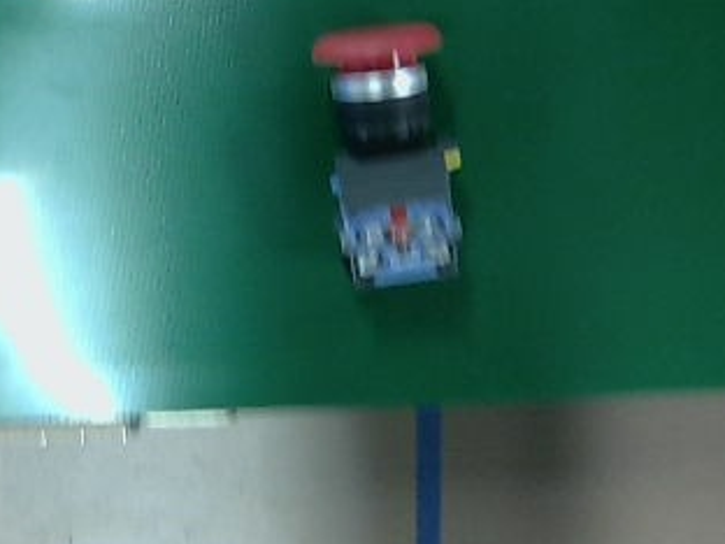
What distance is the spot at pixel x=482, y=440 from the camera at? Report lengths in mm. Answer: 452 millimetres
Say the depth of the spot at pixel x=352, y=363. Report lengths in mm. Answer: 368 millimetres
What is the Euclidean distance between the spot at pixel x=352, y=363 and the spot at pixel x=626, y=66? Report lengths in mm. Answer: 132 millimetres
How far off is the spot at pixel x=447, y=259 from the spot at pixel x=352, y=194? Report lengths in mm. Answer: 38 millimetres
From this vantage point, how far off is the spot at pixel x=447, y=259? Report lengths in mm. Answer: 351 millimetres
